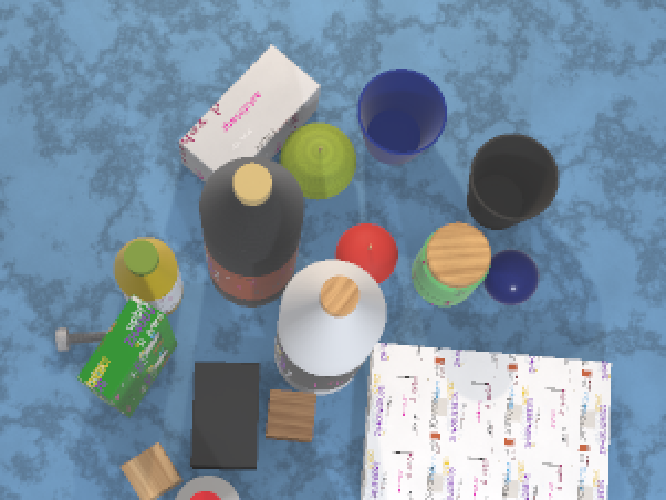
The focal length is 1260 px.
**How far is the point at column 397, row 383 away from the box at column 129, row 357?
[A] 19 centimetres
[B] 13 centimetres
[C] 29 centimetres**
C

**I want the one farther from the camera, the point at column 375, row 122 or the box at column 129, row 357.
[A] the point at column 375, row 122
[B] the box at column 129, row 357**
A

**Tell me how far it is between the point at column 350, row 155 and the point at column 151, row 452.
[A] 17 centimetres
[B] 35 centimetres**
B

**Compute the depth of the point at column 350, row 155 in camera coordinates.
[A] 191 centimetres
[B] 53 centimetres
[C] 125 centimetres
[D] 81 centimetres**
C

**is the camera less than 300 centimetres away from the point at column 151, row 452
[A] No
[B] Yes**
B

